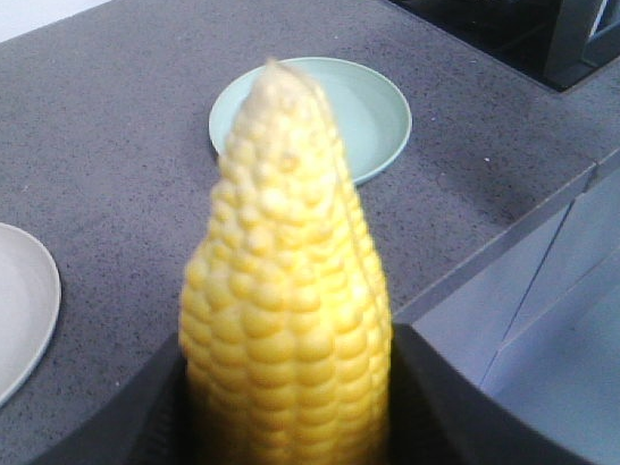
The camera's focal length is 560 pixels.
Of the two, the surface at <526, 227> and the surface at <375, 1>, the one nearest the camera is the surface at <526, 227>.
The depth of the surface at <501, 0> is 735 mm.
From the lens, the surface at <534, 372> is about 1280 mm away.
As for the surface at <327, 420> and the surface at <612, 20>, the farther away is the surface at <612, 20>.
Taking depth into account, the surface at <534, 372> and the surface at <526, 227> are 860 mm apart.
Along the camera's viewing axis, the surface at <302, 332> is 85 mm out.
